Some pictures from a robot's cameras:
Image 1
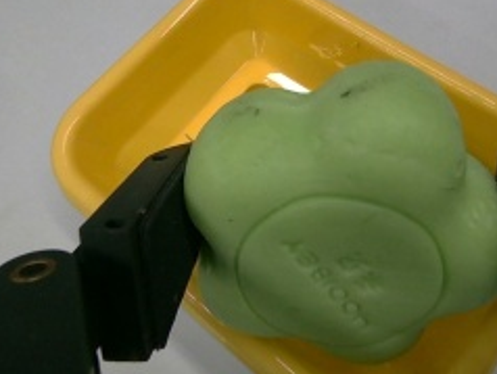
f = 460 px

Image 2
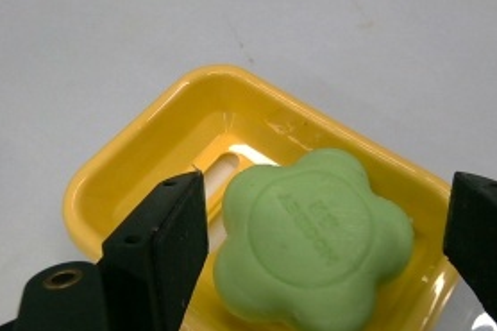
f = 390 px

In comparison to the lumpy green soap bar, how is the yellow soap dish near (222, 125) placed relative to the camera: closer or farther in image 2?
farther
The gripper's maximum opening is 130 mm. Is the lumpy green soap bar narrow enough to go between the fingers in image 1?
yes
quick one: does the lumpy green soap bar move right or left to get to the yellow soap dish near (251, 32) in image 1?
left
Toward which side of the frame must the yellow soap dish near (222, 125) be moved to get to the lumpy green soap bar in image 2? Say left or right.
right
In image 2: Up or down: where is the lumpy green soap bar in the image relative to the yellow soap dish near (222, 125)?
down
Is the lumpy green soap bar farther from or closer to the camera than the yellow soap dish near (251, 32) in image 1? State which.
closer
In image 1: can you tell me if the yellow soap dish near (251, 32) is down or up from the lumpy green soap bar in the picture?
up
